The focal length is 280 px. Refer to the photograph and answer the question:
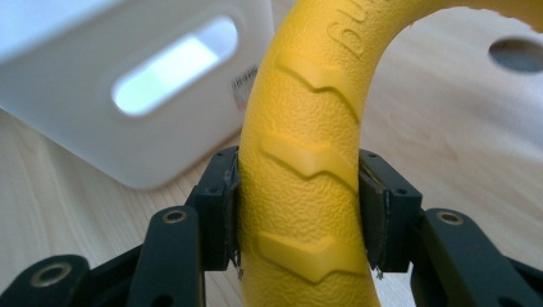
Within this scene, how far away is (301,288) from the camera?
2.76 inches

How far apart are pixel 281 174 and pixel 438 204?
0.17m

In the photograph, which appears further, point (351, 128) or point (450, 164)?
point (450, 164)

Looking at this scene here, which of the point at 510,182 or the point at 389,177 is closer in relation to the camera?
the point at 389,177

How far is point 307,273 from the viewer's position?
70 mm

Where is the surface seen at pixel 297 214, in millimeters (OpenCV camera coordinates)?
(7, 16, 74)

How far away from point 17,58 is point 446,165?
0.859 ft

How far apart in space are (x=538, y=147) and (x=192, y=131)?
10.20 inches

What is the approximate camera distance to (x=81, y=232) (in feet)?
0.76

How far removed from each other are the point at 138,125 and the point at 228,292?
12.5cm

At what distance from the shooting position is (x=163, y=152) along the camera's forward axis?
0.20m

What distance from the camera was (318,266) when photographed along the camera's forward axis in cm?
7.0

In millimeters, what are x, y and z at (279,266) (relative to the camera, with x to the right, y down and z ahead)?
(2, 30, 72)

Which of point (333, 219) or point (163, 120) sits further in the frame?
point (163, 120)

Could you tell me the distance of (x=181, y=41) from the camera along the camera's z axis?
0.15 meters

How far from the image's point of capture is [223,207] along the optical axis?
0.236ft

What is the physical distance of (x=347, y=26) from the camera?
8.5cm
